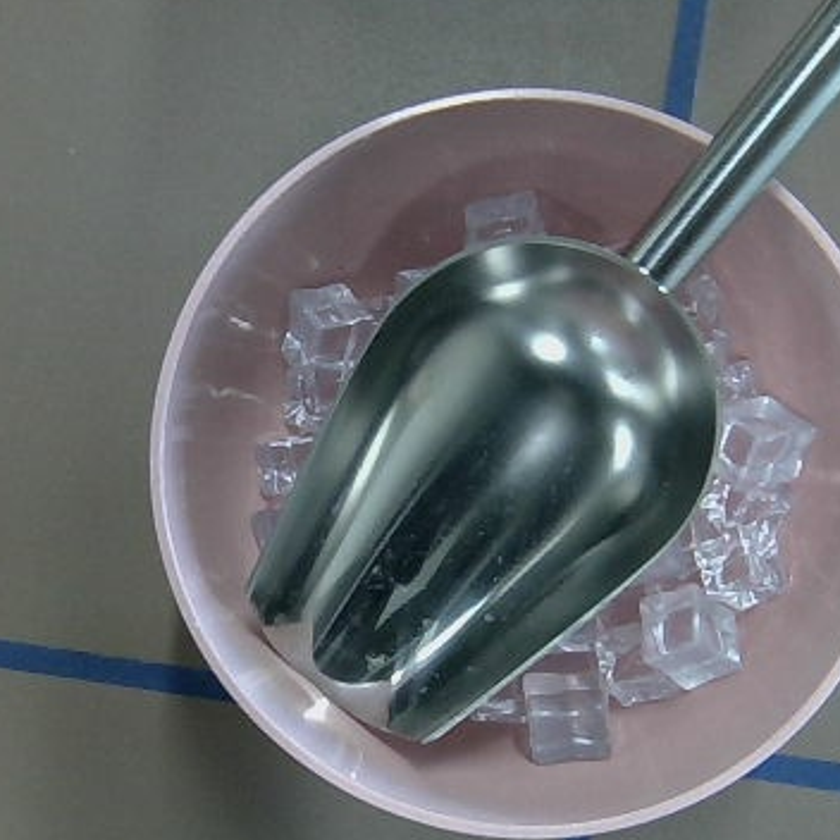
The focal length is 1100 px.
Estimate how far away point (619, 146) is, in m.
0.32
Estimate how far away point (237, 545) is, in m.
0.34
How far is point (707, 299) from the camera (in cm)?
34.2
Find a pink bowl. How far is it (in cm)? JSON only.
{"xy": [371, 208], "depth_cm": 33.1}
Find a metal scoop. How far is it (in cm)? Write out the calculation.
Pixel: (514, 454)
Edge pixels: (460, 256), (714, 393)
Apparent size = √((714 − 460)² + (393 − 256)²) = 289 px
True size ≈ 7.7 cm
Depth = focal length × true size / apparent size = 1100 × 7.7 / 289 = 29.3 cm
